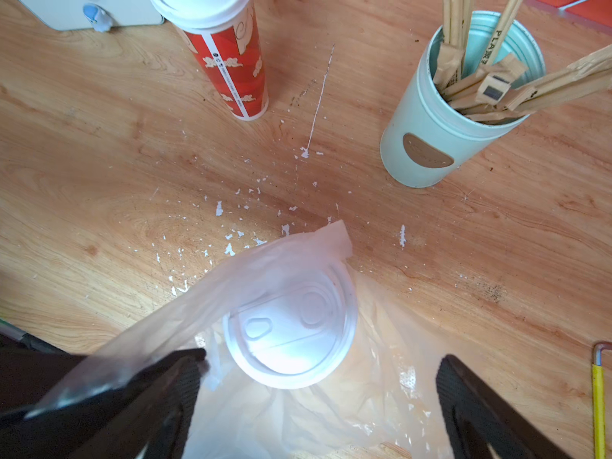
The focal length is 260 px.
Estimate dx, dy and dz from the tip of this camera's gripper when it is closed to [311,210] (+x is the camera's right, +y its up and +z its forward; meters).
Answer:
(0.003, 0.074, 0.261)

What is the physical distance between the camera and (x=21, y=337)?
1.143 ft

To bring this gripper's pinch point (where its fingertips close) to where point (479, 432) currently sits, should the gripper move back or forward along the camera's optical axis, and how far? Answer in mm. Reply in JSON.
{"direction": "back", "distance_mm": 21}

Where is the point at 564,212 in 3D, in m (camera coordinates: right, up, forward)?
(0.365, 0.023, 0.342)

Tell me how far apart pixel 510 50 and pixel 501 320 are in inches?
11.58

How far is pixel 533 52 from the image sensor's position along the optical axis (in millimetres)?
216

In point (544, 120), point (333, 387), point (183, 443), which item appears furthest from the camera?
point (544, 120)

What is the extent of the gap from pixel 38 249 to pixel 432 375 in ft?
1.770

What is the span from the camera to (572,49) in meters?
0.376

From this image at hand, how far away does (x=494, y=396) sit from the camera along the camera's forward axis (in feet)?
0.233

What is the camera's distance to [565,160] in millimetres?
352

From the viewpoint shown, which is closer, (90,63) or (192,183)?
(192,183)

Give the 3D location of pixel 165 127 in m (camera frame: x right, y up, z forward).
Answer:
(-0.204, 0.140, 0.384)

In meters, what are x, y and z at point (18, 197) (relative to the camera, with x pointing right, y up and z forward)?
(-0.397, 0.042, 0.376)

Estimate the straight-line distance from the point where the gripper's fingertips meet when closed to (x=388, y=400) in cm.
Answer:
28.2

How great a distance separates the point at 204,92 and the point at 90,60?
18.5 cm

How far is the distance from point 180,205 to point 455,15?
0.363m

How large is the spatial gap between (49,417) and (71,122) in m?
0.453

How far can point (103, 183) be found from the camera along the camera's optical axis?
0.375 m

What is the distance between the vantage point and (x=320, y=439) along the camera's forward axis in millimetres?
314

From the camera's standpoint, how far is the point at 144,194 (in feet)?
1.215

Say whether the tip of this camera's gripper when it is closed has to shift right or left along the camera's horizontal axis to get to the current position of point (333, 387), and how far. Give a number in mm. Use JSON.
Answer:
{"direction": "right", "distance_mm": 29}

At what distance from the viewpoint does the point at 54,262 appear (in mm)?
361

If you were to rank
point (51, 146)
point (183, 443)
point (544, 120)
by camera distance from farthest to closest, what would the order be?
1. point (51, 146)
2. point (544, 120)
3. point (183, 443)

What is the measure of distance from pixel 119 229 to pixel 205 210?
11.9cm

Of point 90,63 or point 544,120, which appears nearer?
point 544,120
